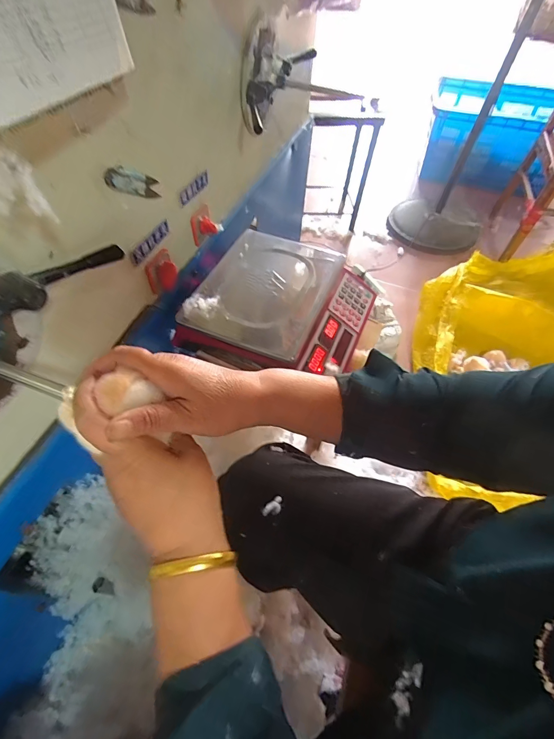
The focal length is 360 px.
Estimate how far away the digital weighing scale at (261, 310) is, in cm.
69.7
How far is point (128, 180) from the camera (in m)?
0.492
